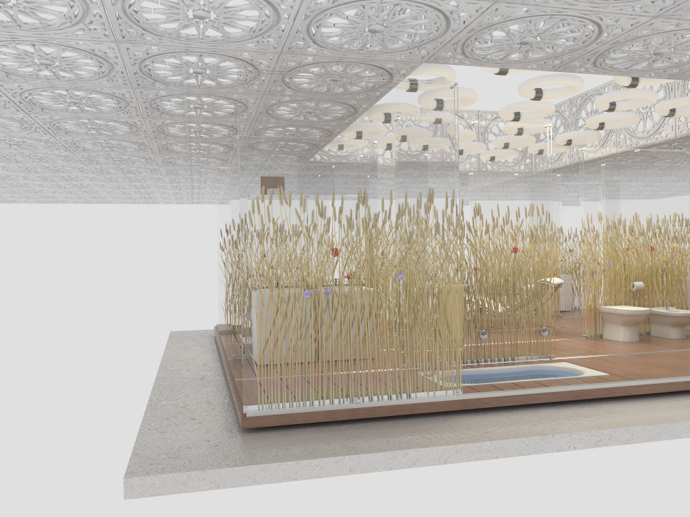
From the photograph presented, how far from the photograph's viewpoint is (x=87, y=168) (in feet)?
34.4

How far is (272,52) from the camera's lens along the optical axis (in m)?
4.69

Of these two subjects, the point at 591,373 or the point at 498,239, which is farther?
the point at 498,239

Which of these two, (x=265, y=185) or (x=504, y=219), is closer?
(x=265, y=185)

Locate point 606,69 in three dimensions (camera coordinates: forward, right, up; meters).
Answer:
(5.27, 2.31, 1.67)

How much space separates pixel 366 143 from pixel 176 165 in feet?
21.1

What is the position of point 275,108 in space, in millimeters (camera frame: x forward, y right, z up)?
(4579, -529, 1149)

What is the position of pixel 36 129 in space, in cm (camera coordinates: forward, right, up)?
(736, -380, 159)

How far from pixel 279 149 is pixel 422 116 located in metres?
1.21

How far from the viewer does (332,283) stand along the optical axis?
4.69 m

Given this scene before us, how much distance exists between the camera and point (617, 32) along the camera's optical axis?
440 cm

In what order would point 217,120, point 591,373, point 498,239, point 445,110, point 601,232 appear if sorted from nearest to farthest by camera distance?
point 445,110
point 591,373
point 498,239
point 217,120
point 601,232

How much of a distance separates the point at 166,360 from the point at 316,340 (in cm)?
397

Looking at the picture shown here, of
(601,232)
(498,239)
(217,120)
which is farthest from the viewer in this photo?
(601,232)

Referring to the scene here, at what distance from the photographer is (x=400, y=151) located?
4.83m

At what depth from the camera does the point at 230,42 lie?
447cm

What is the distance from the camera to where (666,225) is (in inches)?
332

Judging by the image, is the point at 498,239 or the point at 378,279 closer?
the point at 378,279

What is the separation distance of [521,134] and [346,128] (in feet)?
8.59

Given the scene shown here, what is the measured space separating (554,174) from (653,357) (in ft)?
16.4

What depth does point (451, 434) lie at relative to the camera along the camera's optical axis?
4454mm

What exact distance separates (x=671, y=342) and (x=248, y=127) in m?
6.20

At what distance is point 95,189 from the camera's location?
1359cm
